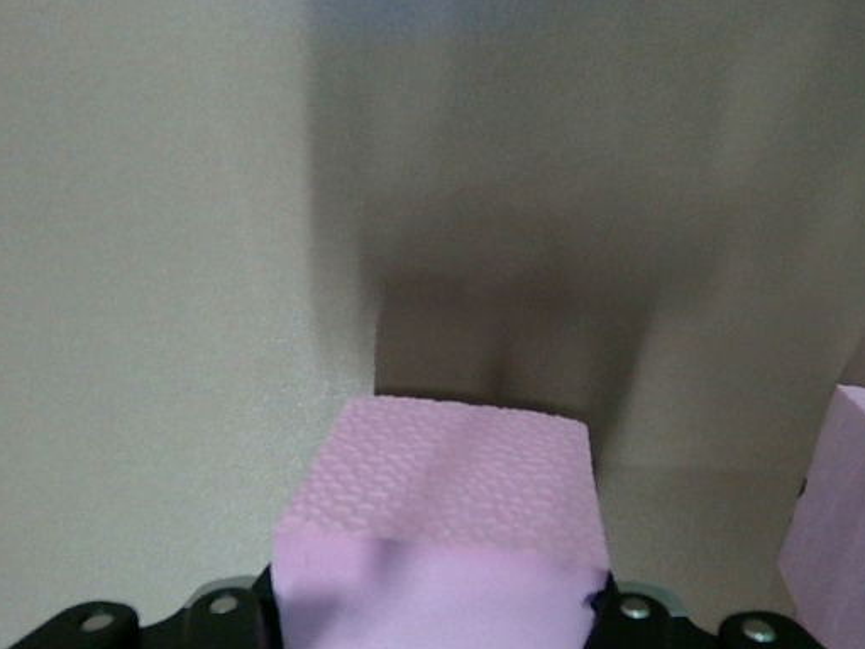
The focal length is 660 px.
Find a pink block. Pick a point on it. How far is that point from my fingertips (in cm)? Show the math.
Where the fingertips would meet: pixel (446, 565), depth ~ 16.4 cm
Pink block: pixel (439, 548), depth ~ 11.4 cm
Forward = object depth - fingertip depth = 11.4 - 16.4 = -5.0 cm
Right of the fingertips ~ 0.2 cm
Down from the fingertips ~ -2.2 cm
Straight-line distance = sqrt(forward**2 + right**2 + down**2) = sqrt((-5.0)**2 + 0.2**2 + (-2.2)**2) = 5.5 cm
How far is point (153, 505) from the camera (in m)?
0.195
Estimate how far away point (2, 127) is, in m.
0.161
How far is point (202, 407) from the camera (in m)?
0.185
